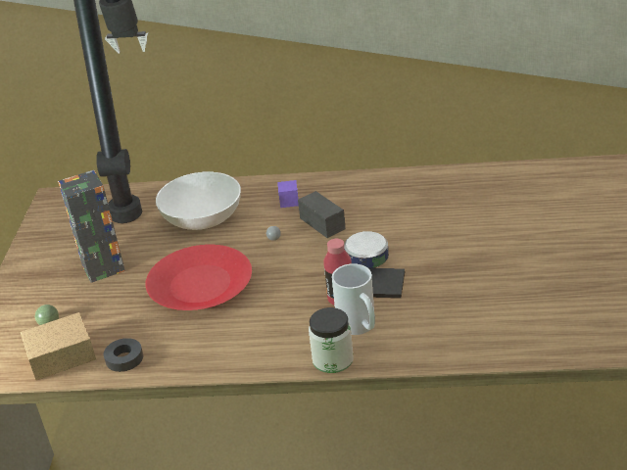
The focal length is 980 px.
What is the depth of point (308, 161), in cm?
397.5
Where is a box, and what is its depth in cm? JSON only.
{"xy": [58, 346], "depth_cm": 170.2}
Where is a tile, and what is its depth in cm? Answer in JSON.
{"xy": [387, 282], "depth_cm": 182.8}
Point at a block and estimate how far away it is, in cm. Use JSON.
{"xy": [288, 194], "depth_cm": 206.6}
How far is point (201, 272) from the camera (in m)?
1.915
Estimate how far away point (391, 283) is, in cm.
182.5
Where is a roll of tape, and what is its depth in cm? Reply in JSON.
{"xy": [125, 360], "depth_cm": 170.1}
